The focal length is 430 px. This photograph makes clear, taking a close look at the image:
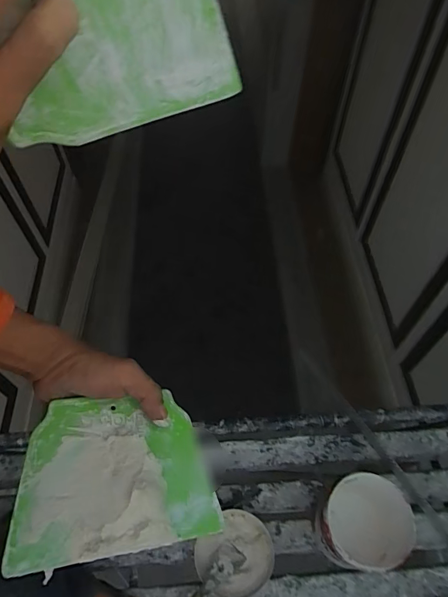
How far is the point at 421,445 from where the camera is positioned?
110.7 cm

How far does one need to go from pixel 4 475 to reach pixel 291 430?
739mm

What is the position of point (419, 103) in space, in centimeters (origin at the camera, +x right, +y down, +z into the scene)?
(109.8, -109.5, 238.7)

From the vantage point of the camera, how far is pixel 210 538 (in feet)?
3.202

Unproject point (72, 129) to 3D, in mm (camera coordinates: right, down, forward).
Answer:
(-83, -93, 234)

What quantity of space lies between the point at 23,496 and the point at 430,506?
3.343 ft

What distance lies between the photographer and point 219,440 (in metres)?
1.115

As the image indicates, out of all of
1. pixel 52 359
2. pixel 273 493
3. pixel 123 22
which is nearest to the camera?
pixel 123 22

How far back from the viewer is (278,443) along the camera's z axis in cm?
110.5

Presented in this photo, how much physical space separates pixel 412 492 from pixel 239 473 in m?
0.426

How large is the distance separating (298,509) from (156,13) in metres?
1.062

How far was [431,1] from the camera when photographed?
2.070 metres

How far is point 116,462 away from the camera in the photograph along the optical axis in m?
0.366

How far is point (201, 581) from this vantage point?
0.916m

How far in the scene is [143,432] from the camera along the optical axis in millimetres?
387

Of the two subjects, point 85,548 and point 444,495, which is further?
point 444,495

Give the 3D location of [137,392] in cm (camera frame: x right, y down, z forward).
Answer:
(-7.8, 8.5, 38.3)

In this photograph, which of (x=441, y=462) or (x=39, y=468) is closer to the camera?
(x=39, y=468)

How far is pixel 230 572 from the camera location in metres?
0.934

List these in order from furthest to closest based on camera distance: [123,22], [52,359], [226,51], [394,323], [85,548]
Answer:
1. [394,323]
2. [52,359]
3. [85,548]
4. [226,51]
5. [123,22]

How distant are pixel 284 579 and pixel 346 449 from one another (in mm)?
332

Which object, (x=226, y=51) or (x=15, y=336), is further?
(x=15, y=336)

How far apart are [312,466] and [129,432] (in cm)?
82.8
